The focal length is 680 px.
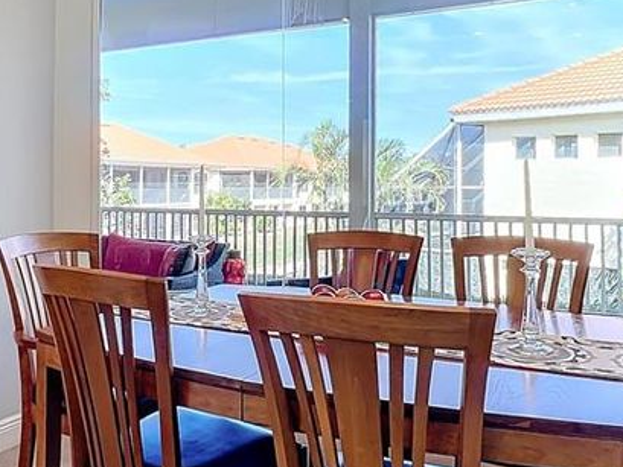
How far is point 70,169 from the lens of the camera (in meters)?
3.44

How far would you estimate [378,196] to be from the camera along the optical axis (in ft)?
13.7

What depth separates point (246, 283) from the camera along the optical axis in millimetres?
4024

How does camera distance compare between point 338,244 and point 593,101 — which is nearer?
point 338,244

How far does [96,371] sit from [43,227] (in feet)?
6.16

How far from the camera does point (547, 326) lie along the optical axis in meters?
2.17

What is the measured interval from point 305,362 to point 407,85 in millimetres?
3352

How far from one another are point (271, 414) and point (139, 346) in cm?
60

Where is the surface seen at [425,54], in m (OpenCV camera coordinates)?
(0.77, -1.22, 4.53)

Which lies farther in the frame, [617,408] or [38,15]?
[38,15]

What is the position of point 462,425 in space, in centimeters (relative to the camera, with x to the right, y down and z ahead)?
(28, 35, 129)

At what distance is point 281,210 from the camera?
459 centimetres

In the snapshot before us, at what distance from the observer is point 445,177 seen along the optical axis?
4.75 m

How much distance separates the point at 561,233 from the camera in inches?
183

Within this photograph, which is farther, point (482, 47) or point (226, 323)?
point (482, 47)

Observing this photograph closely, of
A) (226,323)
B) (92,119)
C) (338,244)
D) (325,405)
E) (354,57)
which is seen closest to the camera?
(325,405)

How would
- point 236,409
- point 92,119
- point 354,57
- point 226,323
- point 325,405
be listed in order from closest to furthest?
point 325,405, point 236,409, point 226,323, point 92,119, point 354,57

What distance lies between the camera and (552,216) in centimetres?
451

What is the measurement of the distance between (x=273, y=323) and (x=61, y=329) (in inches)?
27.1

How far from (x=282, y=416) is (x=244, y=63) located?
9.92ft

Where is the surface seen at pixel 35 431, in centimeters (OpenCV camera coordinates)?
(-97, 69, 238)

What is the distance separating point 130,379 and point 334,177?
105 inches

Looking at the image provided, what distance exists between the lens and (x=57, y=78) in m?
3.37
